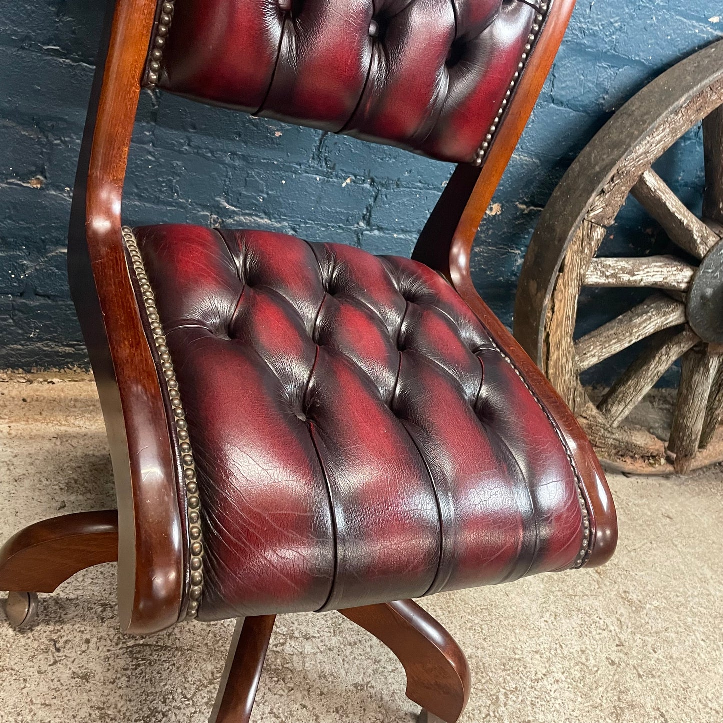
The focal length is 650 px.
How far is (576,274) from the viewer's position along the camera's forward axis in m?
1.28

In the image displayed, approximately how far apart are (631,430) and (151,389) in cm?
135

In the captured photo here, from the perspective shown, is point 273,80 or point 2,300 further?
point 2,300

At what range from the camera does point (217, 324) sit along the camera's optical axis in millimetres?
663

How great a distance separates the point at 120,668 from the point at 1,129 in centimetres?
82

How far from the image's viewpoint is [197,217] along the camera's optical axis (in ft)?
3.89

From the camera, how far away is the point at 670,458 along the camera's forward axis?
154cm

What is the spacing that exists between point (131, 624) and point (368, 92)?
25.1 inches

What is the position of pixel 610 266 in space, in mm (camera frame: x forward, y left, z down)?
(1335, -511, -195)

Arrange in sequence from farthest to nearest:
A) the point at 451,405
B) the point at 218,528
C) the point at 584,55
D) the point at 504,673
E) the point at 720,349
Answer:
1. the point at 720,349
2. the point at 584,55
3. the point at 504,673
4. the point at 451,405
5. the point at 218,528

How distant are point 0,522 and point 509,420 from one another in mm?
791

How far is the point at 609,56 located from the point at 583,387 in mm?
757

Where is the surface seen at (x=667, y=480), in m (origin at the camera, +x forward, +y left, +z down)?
(1.55, -0.73, 0.28)

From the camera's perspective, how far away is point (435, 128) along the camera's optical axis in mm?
852

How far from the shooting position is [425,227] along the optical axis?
100 centimetres

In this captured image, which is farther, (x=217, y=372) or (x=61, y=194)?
(x=61, y=194)

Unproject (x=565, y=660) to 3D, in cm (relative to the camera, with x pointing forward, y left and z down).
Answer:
(105, -33, 48)

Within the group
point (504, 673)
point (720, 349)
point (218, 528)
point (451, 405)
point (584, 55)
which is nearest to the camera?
point (218, 528)

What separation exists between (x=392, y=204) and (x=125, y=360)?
0.82 meters

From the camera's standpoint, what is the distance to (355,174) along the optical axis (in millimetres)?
1228

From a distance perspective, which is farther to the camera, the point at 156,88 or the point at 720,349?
the point at 720,349

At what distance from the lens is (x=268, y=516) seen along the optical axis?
0.52 meters

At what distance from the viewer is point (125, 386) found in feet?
1.81
